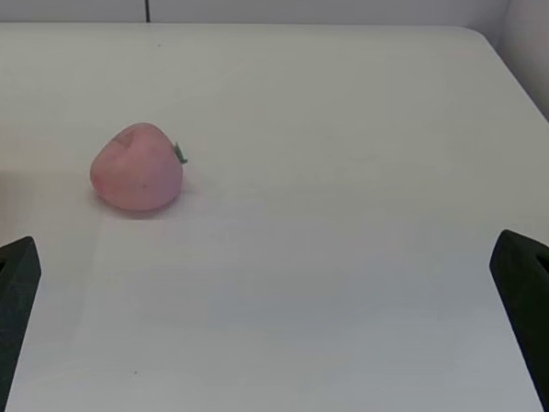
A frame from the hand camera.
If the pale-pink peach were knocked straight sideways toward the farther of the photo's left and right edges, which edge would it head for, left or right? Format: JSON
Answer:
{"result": "right"}
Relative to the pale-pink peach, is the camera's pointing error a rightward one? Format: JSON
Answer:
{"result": "yes"}
